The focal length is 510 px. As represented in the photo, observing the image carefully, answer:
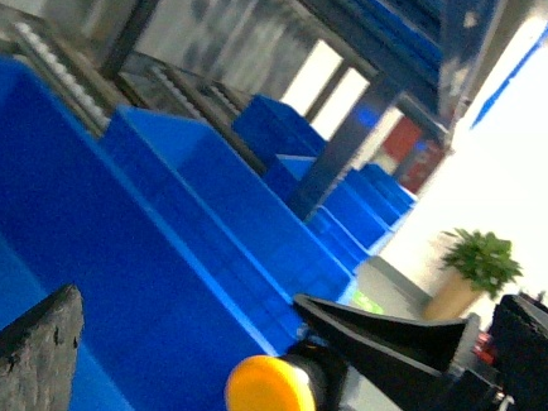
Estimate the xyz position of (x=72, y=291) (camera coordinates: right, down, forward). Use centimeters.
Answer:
(-3.8, 1.6, 9.2)

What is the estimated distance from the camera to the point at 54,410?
84 mm

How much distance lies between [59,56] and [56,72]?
0.107 meters

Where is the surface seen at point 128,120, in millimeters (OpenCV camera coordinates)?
(-215, -125, 727)

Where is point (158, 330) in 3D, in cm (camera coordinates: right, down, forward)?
(-12.3, 13.3, 52.9)

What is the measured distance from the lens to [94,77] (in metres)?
1.170

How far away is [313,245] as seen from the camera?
0.978 m

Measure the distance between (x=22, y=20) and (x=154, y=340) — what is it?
0.945m

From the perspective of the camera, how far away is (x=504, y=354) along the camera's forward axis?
102 mm

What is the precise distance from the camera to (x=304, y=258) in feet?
3.224

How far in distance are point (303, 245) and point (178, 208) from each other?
34.4 centimetres

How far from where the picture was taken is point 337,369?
266mm

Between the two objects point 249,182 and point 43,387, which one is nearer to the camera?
point 43,387

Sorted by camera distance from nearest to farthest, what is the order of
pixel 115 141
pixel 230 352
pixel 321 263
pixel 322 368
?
1. pixel 322 368
2. pixel 230 352
3. pixel 115 141
4. pixel 321 263

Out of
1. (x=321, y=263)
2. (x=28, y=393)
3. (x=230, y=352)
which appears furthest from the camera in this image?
(x=321, y=263)

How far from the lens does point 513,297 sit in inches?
4.19

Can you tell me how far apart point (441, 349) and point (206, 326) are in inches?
11.37

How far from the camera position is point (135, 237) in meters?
0.532

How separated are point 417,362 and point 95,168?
0.409m

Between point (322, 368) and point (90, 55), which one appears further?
point (90, 55)

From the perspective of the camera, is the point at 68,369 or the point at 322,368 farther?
the point at 322,368

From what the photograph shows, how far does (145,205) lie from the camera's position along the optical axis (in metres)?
0.537

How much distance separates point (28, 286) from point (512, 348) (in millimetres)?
566
